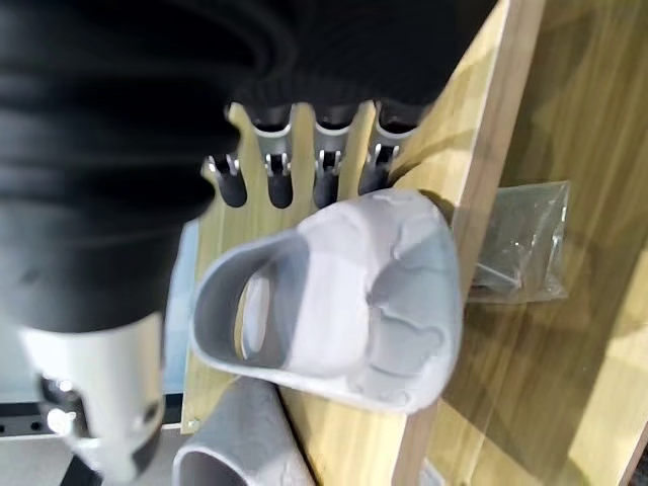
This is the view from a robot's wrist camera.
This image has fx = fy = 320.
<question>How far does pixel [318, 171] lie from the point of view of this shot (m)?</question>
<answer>0.142 m</answer>
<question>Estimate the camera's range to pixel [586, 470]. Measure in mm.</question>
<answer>246 mm</answer>
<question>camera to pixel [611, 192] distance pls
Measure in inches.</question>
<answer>9.7 in</answer>
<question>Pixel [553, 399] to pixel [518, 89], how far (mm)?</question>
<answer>271 mm</answer>
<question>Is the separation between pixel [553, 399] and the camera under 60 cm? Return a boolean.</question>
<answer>True</answer>
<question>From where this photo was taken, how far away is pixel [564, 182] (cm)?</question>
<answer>27.1 cm</answer>
